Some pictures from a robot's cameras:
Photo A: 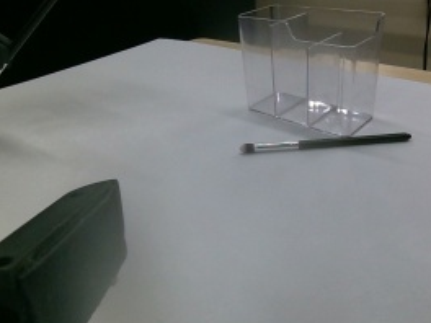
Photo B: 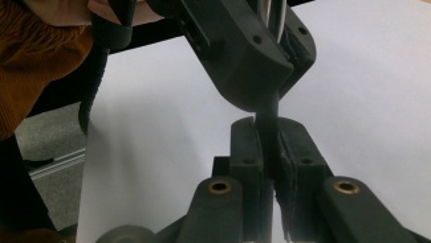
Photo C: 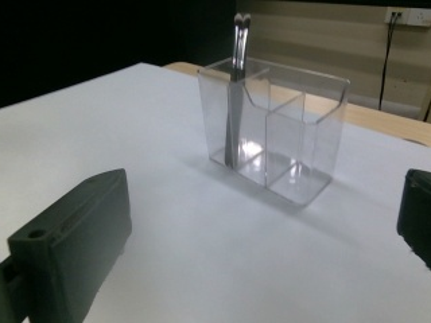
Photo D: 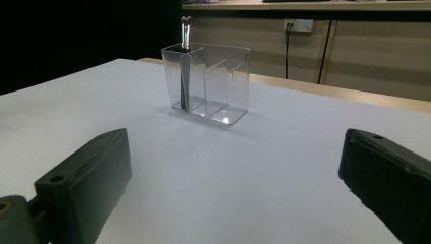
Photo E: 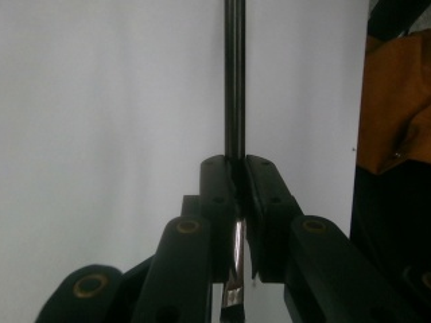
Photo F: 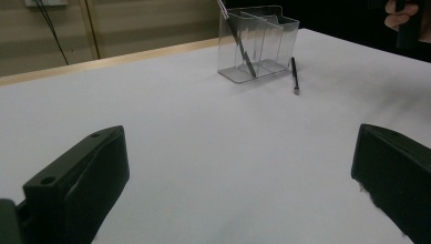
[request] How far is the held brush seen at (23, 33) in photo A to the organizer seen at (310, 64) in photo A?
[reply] Approx. 0.257m
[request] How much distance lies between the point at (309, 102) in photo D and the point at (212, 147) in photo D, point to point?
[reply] Approx. 0.201m
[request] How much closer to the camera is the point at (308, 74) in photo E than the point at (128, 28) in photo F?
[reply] 1.229m
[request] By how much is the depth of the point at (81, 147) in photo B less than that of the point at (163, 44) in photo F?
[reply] 0.248m
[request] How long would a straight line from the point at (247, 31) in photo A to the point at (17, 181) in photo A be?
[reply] Approx. 0.251m
